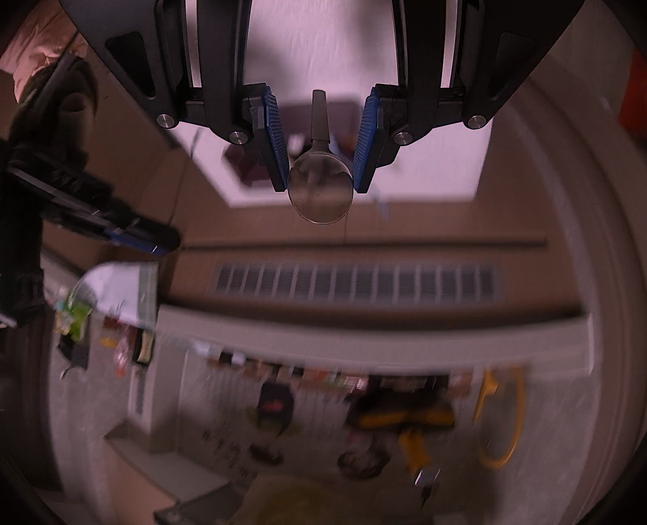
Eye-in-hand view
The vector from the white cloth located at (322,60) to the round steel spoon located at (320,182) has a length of 26 cm.
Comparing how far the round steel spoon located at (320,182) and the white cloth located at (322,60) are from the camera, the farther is the white cloth.
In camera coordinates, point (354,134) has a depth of 26 cm.
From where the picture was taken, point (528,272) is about 35 cm away.
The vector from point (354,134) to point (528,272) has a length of 40 cm.
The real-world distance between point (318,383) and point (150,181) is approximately 108 cm.
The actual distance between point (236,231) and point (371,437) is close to 85 cm.
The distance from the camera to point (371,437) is 72 cm.
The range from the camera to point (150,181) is 84 cm.
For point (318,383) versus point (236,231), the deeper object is point (318,383).
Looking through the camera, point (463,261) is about 40 cm away.
